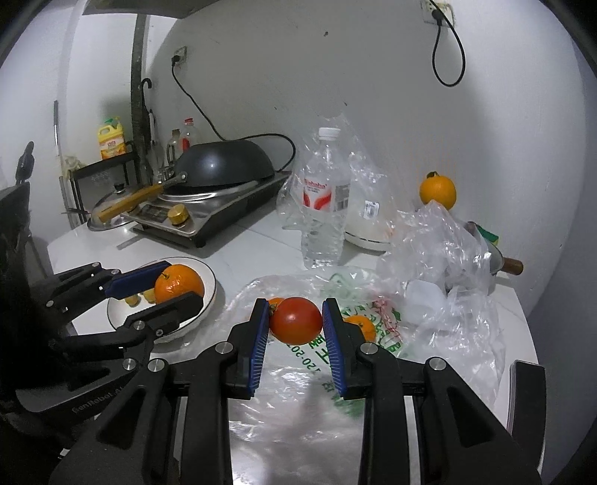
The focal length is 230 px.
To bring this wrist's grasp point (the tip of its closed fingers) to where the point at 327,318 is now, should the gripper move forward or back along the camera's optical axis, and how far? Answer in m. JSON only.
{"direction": "back", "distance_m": 0.025}

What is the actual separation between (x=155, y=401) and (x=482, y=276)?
0.301 metres

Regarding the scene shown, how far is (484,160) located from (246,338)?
2.237 feet

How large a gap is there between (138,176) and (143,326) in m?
1.191

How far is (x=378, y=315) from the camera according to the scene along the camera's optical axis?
0.919 feet

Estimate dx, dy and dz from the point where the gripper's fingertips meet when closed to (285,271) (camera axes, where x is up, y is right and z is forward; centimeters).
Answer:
(-1.0, -1.7, 25.4)

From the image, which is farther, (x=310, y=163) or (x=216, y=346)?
(x=310, y=163)

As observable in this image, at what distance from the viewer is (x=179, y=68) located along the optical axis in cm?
70.1

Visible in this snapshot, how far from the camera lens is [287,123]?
2.136ft

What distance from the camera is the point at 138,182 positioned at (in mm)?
961

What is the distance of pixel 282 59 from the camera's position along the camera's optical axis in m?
0.547

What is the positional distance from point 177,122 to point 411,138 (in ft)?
3.088

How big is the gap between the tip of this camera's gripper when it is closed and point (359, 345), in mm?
54

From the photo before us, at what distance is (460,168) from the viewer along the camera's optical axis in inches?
18.67

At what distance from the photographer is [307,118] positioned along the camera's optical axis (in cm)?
61.6

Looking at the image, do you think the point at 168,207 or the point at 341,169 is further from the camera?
the point at 168,207

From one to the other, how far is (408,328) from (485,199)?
0.511 m

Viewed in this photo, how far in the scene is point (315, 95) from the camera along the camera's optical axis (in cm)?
57.0

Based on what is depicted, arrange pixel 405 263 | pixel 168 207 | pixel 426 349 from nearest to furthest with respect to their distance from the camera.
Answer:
1. pixel 426 349
2. pixel 405 263
3. pixel 168 207

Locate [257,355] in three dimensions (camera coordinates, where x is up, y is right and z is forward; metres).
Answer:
(-0.043, -0.014, 0.080)

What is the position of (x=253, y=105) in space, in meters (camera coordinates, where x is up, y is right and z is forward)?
(0.466, -0.139, 0.666)

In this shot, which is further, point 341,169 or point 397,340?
point 341,169

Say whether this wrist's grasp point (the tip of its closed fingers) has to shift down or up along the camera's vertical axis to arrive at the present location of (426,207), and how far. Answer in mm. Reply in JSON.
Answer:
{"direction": "up", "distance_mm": 85}

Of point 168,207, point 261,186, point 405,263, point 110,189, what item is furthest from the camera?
point 110,189

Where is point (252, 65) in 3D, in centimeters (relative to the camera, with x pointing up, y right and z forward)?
(60.4, -14.5, 59.4)

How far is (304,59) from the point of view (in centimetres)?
52.5

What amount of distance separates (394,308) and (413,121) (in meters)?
0.506
